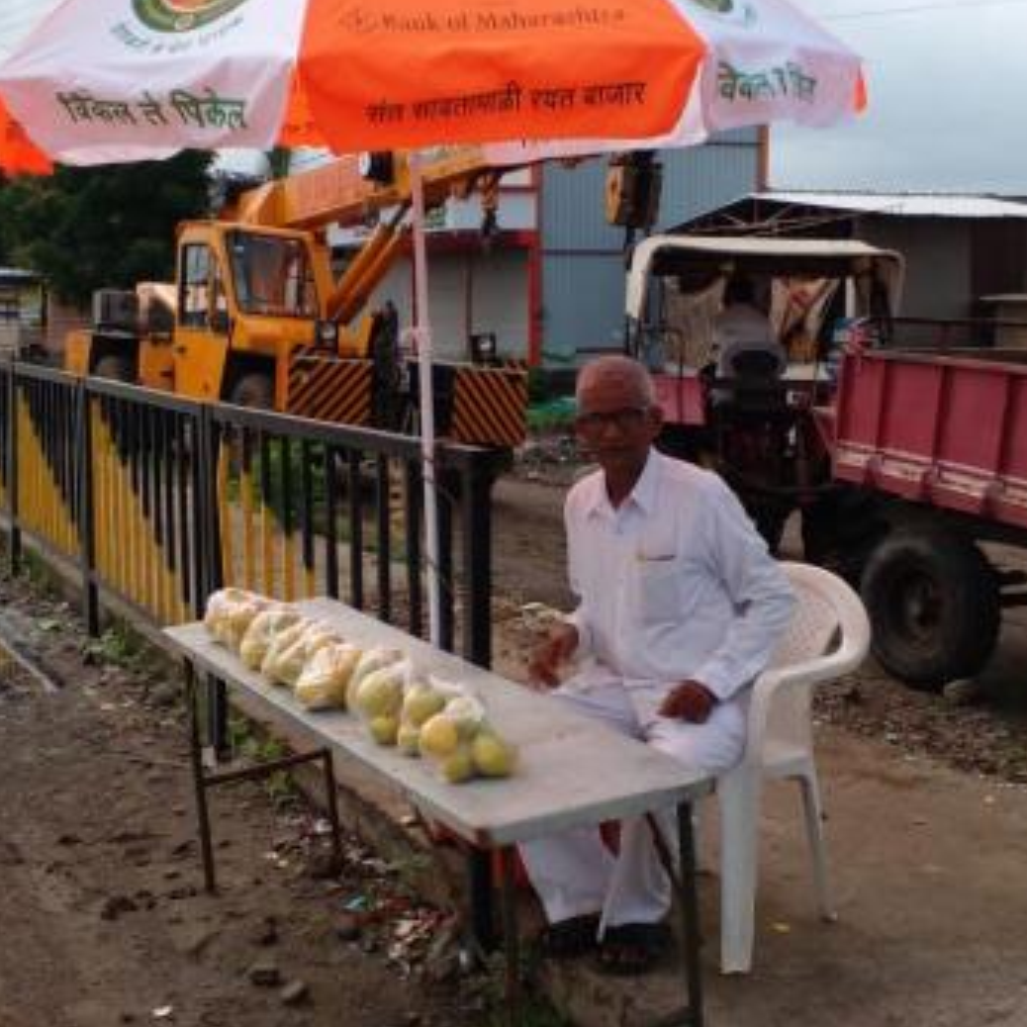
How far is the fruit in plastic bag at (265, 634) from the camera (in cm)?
390.0
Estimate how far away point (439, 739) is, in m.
2.887
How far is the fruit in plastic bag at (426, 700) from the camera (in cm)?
305.3
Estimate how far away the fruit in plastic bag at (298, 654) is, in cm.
364.0
